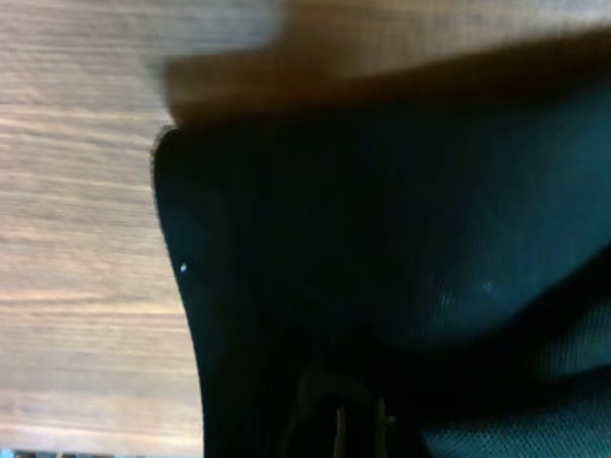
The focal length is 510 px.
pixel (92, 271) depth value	20.5 cm
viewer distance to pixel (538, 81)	11.6 cm
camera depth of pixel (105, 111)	14.0 cm
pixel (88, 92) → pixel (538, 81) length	11.3 cm
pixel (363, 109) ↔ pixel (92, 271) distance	13.3 cm
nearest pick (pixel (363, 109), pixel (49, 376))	Pixel (363, 109)
